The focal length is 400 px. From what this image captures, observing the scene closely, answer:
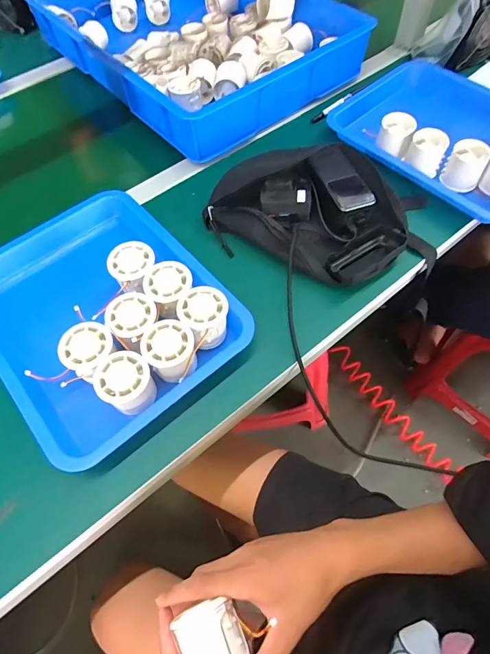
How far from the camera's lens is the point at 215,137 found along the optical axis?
63.1 cm

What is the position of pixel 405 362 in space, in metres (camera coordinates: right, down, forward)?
(0.465, 0.102, 1.144)

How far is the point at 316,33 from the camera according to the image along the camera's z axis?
787 mm

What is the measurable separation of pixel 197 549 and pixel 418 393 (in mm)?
736

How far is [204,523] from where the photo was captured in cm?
104.6

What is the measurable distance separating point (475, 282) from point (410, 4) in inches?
22.22

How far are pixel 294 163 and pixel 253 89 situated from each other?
0.165 meters

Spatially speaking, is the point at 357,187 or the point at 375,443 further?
the point at 375,443

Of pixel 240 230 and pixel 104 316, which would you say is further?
pixel 240 230

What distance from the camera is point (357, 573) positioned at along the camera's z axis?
343 mm

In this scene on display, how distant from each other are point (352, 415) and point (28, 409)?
883 mm

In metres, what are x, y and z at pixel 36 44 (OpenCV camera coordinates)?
(-0.504, -0.682, 0.957)

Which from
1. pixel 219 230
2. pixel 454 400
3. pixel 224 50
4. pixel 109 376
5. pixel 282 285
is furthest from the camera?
pixel 454 400

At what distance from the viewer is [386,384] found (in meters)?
1.192

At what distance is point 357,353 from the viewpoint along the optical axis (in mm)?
1208

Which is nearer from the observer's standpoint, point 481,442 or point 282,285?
point 282,285

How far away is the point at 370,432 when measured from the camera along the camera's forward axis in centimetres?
112.1

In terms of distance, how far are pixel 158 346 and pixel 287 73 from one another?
513mm

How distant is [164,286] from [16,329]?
8.14 inches

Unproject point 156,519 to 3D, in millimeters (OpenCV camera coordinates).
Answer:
(-236, 510, 1053)

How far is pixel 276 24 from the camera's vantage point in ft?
2.549

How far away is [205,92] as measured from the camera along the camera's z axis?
71.3cm

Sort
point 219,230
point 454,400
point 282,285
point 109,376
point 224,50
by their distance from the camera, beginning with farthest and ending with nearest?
1. point 454,400
2. point 224,50
3. point 219,230
4. point 282,285
5. point 109,376
